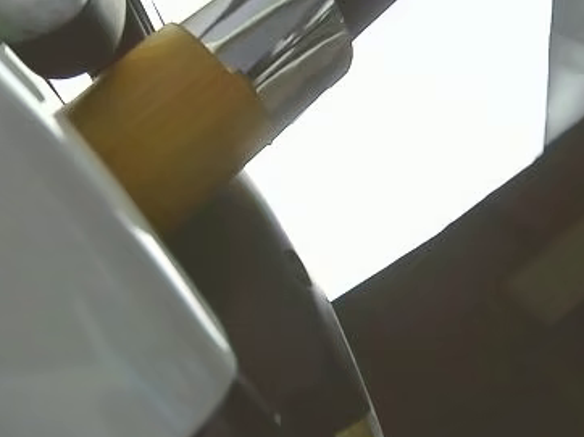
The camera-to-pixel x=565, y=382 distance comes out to 1.707 m.
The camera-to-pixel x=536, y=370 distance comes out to 1.735 m.
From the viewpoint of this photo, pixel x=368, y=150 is 0.479 m away.
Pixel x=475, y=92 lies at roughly 0.512 m from the camera.
